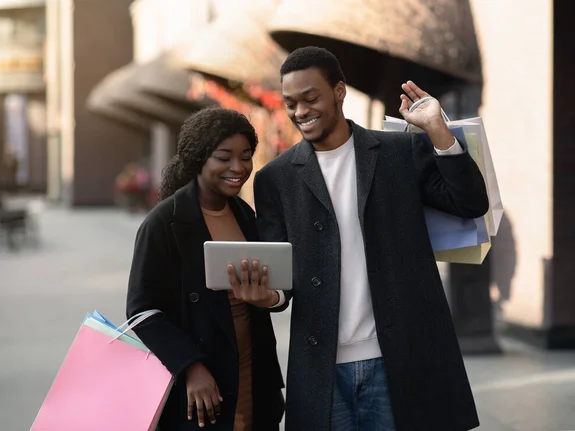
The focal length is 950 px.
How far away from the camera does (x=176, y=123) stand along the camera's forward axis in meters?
31.5

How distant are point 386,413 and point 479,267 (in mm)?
5724

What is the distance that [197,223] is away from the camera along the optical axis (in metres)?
3.35

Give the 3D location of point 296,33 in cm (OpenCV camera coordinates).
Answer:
(11, -221, 1157)

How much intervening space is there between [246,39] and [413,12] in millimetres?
5825

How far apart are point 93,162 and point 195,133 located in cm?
4418

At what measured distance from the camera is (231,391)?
332 cm

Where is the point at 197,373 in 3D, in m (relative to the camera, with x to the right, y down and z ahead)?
(-0.31, 0.54, 3.25)

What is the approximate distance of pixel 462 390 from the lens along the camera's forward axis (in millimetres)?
3246

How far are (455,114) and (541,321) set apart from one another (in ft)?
11.3

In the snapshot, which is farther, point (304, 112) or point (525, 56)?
point (525, 56)

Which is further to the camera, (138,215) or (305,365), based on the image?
(138,215)

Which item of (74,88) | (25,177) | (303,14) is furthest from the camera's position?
(25,177)

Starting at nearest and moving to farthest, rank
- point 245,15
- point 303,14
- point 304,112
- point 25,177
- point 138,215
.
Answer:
point 304,112 < point 303,14 < point 245,15 < point 138,215 < point 25,177

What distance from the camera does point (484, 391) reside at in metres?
7.11

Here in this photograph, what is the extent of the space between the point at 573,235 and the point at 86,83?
40.6 metres

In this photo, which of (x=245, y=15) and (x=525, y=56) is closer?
(x=525, y=56)

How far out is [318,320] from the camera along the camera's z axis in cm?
316

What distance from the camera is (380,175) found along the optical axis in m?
3.24

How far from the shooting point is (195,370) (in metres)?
3.25

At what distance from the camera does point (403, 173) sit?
327 cm

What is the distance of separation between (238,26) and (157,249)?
13068 millimetres

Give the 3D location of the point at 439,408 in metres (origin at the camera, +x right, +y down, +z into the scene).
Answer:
(0.51, 0.65, 3.21)
